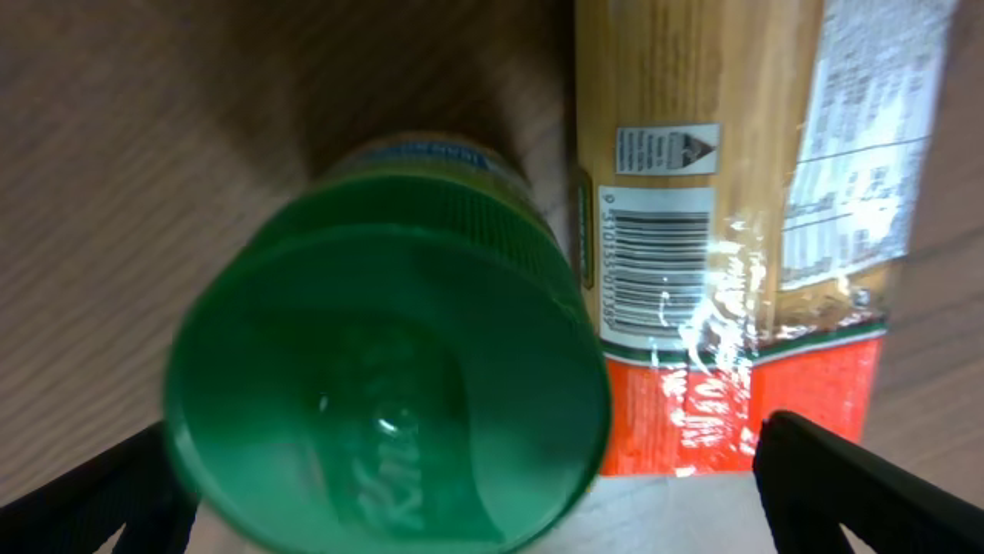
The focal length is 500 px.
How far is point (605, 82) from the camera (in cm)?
11.2
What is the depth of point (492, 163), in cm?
11.7
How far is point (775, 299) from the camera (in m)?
0.125
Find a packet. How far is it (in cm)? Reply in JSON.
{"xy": [738, 231], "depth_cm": 11.7}
